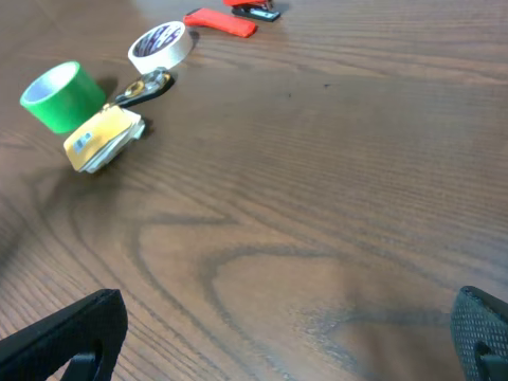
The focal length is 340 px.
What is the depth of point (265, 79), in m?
0.375
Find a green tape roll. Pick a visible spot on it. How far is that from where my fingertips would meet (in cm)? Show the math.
Where the fingertips would meet: pixel (285, 315), depth ≈ 9.5 cm
Green tape roll: pixel (64, 96), depth ≈ 42.4 cm
Forward = object depth − fingertip depth = 42.4 − 9.5 = 32.9 cm
Right of the fingertips ≈ -27.6 cm
Down from the fingertips ≈ -15.0 cm
Straight-line distance = √(forward² + right² + down²) = √(32.9² + (-27.6)² + (-15.0)²) = 45.5 cm
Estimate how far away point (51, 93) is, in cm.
46.3
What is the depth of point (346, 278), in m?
0.216
